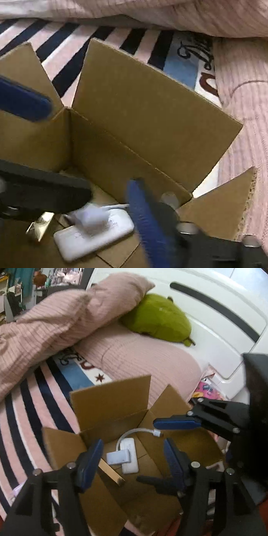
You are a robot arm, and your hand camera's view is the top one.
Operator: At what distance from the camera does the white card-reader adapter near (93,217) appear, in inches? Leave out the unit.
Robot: 8.5
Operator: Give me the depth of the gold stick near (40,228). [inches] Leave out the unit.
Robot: 8.5
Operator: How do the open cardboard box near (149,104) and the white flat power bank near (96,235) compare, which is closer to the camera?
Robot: open cardboard box
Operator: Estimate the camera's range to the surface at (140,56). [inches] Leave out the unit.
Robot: 17.4
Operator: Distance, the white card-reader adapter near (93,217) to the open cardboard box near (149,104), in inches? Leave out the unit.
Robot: 4.7
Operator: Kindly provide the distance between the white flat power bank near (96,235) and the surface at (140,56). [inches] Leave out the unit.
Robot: 13.3
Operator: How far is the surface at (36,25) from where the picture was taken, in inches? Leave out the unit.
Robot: 17.5
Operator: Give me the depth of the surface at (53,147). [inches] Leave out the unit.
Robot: 8.7
